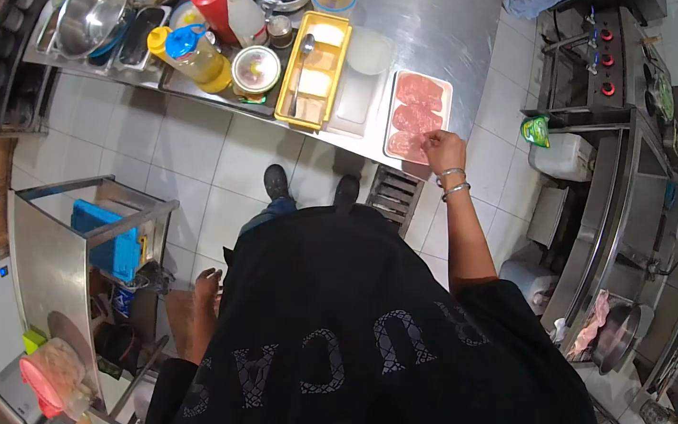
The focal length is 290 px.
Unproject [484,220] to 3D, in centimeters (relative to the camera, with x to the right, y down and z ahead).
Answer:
(84.7, 5.0, 155.2)

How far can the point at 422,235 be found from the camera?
1.481m

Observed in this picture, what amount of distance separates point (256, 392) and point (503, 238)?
170.8cm

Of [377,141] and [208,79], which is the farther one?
[377,141]

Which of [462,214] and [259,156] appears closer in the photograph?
[462,214]

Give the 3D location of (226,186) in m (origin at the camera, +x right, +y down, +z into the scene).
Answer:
(-0.552, -0.124, 1.363)

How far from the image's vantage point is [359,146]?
65.6 centimetres

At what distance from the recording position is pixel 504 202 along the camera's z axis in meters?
1.522

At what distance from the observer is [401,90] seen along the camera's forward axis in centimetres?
62.7

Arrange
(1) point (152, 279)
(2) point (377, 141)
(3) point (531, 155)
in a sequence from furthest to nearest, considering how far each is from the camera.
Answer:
(3) point (531, 155) > (1) point (152, 279) > (2) point (377, 141)

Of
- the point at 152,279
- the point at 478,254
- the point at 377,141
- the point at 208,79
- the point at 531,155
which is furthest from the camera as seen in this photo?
the point at 531,155

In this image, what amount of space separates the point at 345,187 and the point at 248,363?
1.217m

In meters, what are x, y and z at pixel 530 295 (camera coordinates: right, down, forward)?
(1.014, 0.441, 1.261)

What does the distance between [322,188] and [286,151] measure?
254 millimetres

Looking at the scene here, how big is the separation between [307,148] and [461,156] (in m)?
0.961

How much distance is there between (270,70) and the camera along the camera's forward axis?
1.737 ft

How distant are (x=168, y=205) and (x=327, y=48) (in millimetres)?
1083

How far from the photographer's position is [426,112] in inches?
25.22

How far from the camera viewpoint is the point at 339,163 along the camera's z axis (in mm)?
1416

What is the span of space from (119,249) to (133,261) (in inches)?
3.41

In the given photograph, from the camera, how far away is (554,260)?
138.4 cm

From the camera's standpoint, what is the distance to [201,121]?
1.281m

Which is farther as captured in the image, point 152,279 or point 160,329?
point 160,329
